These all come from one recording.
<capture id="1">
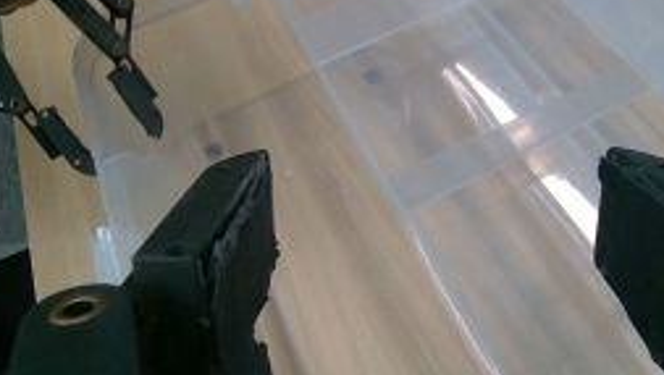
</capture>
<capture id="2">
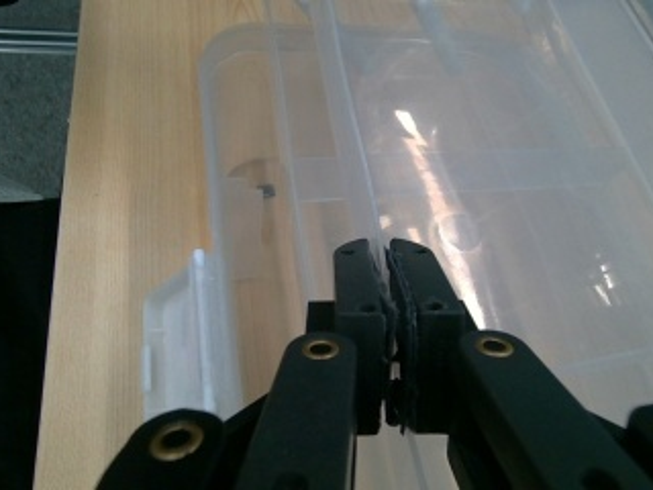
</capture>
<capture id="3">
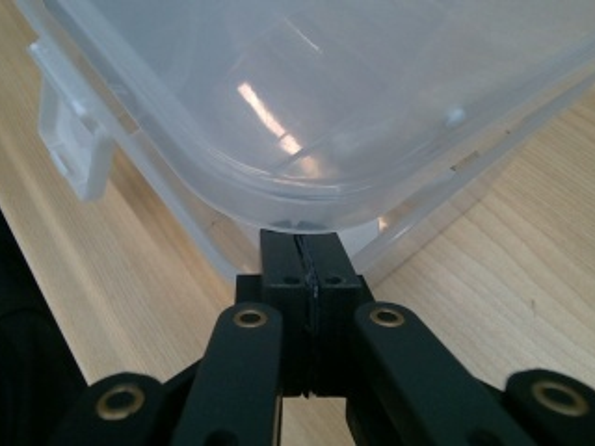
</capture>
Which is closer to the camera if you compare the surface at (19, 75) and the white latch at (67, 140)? the white latch at (67, 140)
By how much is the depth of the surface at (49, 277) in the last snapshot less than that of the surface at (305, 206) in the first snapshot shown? 4 in
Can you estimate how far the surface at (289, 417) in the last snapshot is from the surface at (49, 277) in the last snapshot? 7 in
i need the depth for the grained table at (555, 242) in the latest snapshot 10 in
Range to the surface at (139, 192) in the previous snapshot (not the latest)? 12 in
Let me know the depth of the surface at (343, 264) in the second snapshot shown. 4 in
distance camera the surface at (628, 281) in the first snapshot 3 in
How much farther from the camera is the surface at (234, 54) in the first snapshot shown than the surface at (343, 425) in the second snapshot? 15 in
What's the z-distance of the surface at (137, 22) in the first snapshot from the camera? 13 in
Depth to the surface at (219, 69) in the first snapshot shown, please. 17 in
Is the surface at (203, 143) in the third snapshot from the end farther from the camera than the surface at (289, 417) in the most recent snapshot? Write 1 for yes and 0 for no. 1
